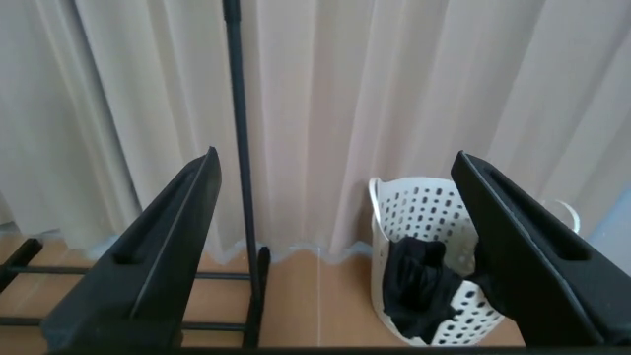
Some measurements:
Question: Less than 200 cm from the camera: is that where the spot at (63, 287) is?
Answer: yes

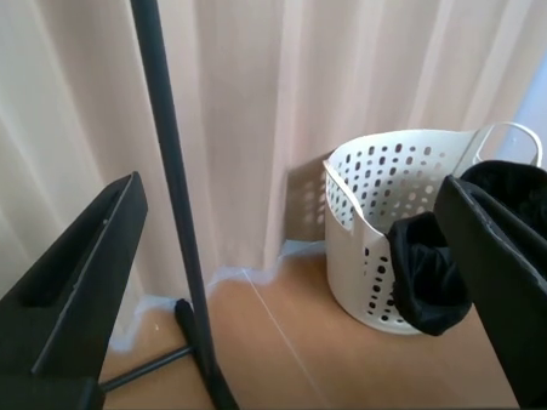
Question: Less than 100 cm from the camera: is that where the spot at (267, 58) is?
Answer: yes

